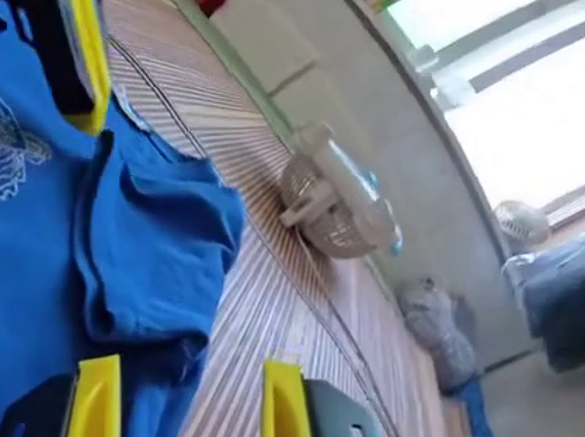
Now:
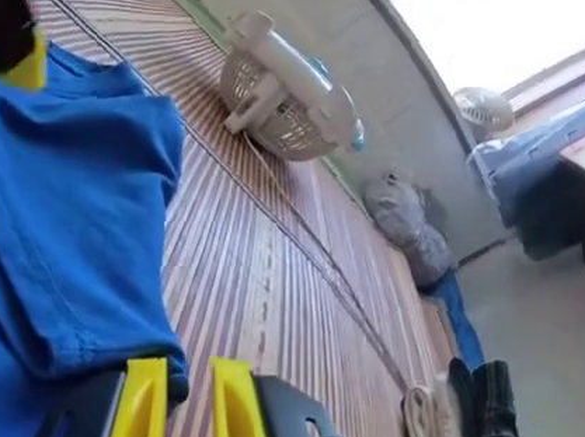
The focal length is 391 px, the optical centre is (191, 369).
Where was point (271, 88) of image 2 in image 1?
[324, 192]
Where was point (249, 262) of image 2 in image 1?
[285, 340]
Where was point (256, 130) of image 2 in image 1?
[306, 227]
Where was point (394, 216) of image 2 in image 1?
[426, 318]
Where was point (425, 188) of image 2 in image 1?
[459, 295]
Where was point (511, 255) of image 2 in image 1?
[535, 366]
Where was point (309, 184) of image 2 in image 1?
[348, 281]
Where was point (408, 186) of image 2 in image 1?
[443, 292]
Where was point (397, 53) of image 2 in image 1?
[444, 165]
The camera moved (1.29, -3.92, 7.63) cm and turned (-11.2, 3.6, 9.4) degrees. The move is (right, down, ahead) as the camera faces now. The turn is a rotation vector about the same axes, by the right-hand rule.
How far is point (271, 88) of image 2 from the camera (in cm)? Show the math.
Same point in image 1: (324, 192)
Lens distortion: too large to triangulate
Estimated depth ~ 64.3 cm
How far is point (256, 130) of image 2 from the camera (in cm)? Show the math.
Same point in image 1: (306, 227)
Lens distortion: too large to triangulate
Estimated depth ~ 74.1 cm
